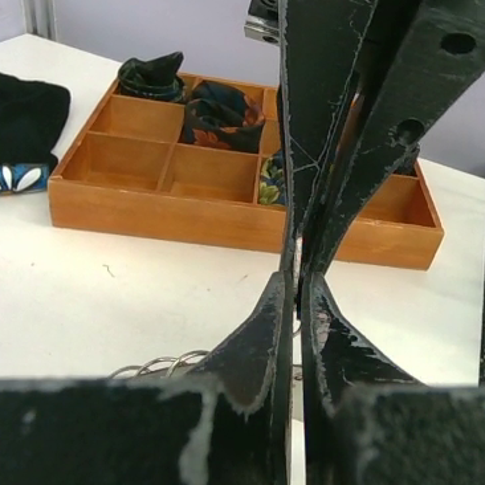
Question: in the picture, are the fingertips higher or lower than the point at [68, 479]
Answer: Higher

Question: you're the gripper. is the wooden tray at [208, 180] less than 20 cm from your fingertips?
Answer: No

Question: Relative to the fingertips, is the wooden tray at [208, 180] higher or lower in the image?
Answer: Higher

